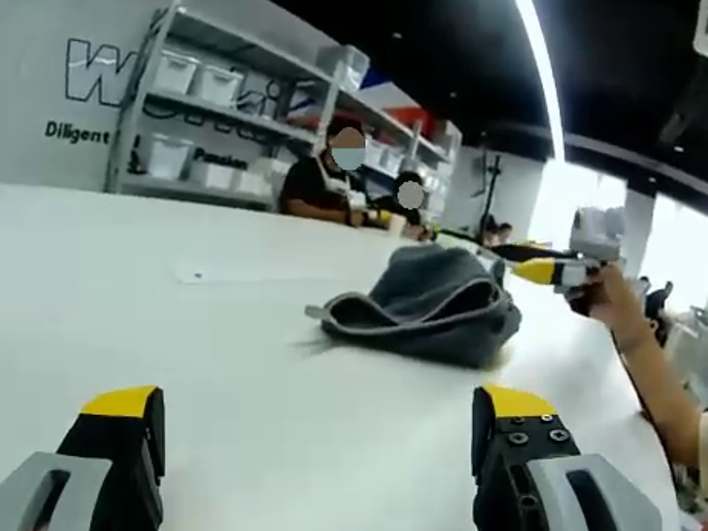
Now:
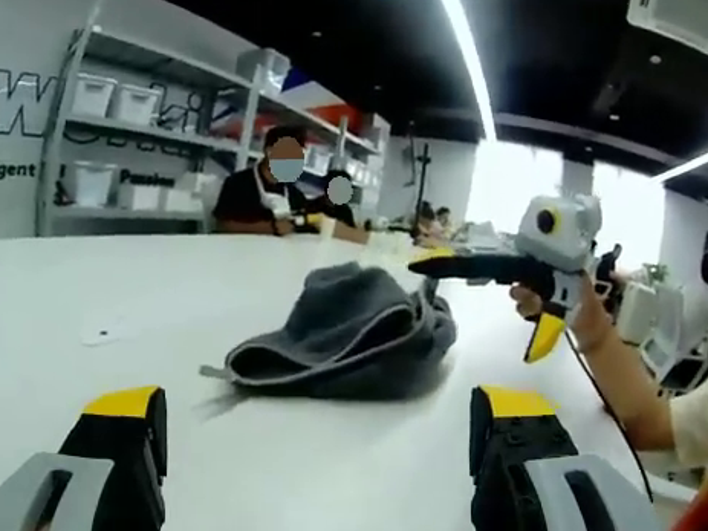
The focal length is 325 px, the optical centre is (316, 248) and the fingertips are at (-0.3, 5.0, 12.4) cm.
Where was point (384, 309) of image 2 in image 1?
[470, 280]
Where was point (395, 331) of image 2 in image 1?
[476, 303]
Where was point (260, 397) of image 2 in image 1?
[351, 346]
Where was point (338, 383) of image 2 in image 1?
[422, 342]
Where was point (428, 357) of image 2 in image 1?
[500, 334]
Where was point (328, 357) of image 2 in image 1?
[414, 318]
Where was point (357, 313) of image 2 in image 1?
[443, 282]
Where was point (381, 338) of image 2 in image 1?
[464, 307]
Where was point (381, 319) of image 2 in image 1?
[467, 287]
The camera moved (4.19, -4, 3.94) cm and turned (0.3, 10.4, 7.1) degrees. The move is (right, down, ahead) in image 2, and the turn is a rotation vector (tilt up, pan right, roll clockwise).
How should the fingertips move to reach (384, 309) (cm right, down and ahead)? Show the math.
In image 1: (470, 280)
Lens distortion: small
With the camera's turn undone = (470, 280) rotated by (-0.3, -10.4, -7.1) degrees = (406, 265)
Disparity in y = 265 − 309 = -44 px
Pixels from centre = 265 − 248 = 17 px
Depth = (focal length × move down − pixels from centre × move ahead) ÷ disparity = (325 × (-4) − 17 × 3.94) ÷ (-44) = (-1300 − 66.98) ÷ (-44) = -1366.98 ÷ (-44) = 31.1 cm
Right of the camera ≈ 6.7 cm
Down from the camera ≈ 6.0 cm
Offset = (right, down, depth) − fingertips = (6.7, 6.0, 31.1) − (-0.3, 5.0, 12.4) = (7.0, 1.0, 18.7) cm
Would closing now pinch that exact spot? no
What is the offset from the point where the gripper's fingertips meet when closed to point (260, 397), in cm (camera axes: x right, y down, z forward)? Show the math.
In image 1: (351, 346)
Lens distortion: too large to triangulate
Depth ≈ 27.8 cm
Right of the camera ≈ -5.2 cm
Down from the camera ≈ 13.9 cm
Offset = (right, down, depth) − fingertips = (-5.2, 13.9, 27.8) − (-0.3, 5.0, 12.4) = (-4.9, 8.9, 15.4) cm
Would closing now pinch that exact spot? no
